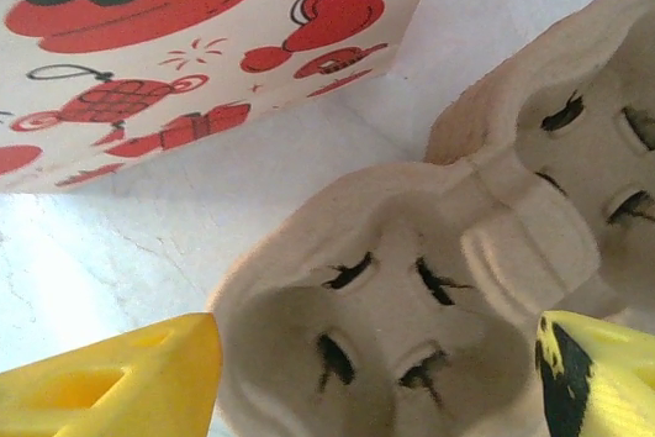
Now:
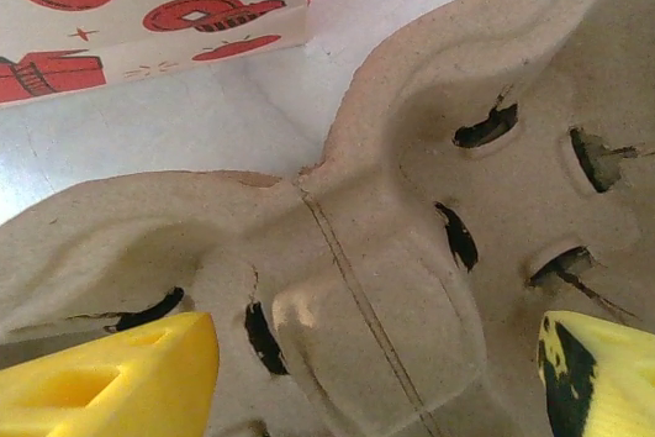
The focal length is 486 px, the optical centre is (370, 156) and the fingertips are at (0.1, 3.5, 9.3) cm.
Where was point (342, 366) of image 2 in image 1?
[513, 269]
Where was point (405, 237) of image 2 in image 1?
[538, 185]
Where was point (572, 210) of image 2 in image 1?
[632, 166]
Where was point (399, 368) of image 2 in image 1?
[550, 266]
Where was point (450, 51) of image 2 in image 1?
[549, 66]
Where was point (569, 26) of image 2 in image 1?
[620, 40]
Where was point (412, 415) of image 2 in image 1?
[561, 294]
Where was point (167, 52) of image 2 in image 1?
[294, 93]
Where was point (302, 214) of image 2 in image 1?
[471, 180]
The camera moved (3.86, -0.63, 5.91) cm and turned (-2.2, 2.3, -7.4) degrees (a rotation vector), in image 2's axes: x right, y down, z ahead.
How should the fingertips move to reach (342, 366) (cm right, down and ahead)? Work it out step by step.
Same point in image 1: (513, 269)
Lens distortion: small
Corrected for the turn = (513, 269) rotated by (2.2, -2.3, 7.4) degrees = (477, 264)
Shift in x = 477 - 342 = 135 px
Pixels from centre = 477 - 370 = 107 px
Depth = (focal length * move right - pixels from centre * move ahead) / shift = (486 * 3.86 - 107 * 5.91) / 135 = (1875.96 - 632.37) / 135 = 1243.59 / 135 = 9.2 cm
Right of the camera = (x - centre x) * depth / focal length = (342 - 370) * 9.2 / 486 = -0.5 cm
Down from the camera = (y - centre y) * depth / focal length = (366 - 156) * 9.2 / 486 = 4.0 cm
From the fingertips = (right, down, depth) - fingertips = (-0.5, 4.0, 9.2) - (0.1, 3.5, 9.3) = (-0.6, 0.5, -0.1) cm
Would the fingertips close on that exact spot? yes
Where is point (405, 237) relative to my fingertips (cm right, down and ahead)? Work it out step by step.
Same point in image 1: (538, 185)
Lens distortion: small
Corrected for the turn = (538, 185) rotated by (2.2, -2.3, 7.4) degrees = (512, 186)
Shift in x = 512 - 405 = 107 px
Pixels from centre = 512 - 370 = 142 px
Depth = (focal length * move right - pixels from centre * move ahead) / shift = (486 * 3.86 - 142 * 5.91) / 107 = (1875.96 - 839.22) / 107 = 1036.74 / 107 = 9.7 cm
Right of the camera = (x - centre x) * depth / focal length = (405 - 370) * 9.7 / 486 = 0.7 cm
Down from the camera = (y - centre y) * depth / focal length = (237 - 156) * 9.7 / 486 = 1.6 cm
From the fingertips = (right, down, depth) - fingertips = (0.7, 1.6, 9.7) - (0.1, 3.5, 9.3) = (0.6, -1.9, 0.4) cm
Would the fingertips close on that exact spot? maybe
